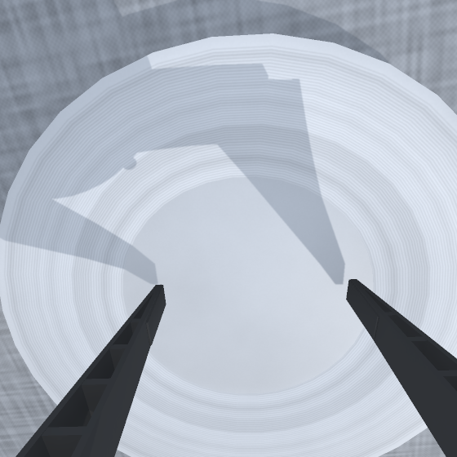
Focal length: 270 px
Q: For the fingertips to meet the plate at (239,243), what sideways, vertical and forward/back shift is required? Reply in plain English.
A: It needs 0.3 in to the left, 0.8 in up and 0.4 in forward.
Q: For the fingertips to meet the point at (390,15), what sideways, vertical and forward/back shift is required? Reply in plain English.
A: It needs 1.9 in to the right, 4.4 in up and 0.6 in forward.
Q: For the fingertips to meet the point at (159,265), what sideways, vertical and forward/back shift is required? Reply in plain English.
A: It needs 1.8 in to the left, 0.3 in up and 0.4 in forward.
